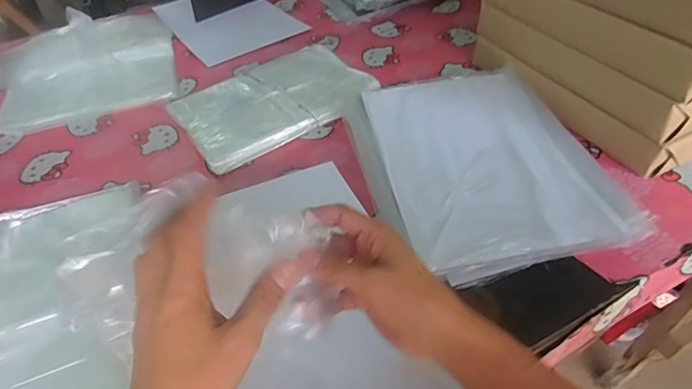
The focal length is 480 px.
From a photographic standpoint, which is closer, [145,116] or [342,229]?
[342,229]

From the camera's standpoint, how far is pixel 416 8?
3.759 ft

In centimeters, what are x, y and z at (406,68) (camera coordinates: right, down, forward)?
(11.9, -24.7, 94.3)

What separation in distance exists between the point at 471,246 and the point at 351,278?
0.896 feet

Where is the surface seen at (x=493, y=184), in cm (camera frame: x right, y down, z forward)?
(19.8, -1.3, 64.7)

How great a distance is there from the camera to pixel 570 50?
70.9 cm

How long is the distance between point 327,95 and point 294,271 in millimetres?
570

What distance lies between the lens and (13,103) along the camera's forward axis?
3.134 ft

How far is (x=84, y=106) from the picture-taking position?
919mm

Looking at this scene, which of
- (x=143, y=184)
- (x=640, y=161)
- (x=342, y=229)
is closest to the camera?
(x=342, y=229)

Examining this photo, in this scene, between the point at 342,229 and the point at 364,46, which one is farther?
the point at 364,46

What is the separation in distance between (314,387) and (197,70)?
798 mm

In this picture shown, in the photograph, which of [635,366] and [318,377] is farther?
[635,366]

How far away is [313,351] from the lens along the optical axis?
0.399 meters

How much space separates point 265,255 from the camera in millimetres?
336

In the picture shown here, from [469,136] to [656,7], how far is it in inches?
10.67

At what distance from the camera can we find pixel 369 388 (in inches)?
15.36

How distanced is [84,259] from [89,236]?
0.018 metres

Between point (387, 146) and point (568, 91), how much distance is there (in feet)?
0.962

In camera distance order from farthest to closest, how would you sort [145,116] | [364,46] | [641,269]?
[364,46], [145,116], [641,269]

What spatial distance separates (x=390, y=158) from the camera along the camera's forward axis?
0.692 m

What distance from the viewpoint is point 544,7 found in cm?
72.6

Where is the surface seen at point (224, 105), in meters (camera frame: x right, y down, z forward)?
(-0.218, -0.160, 0.861)
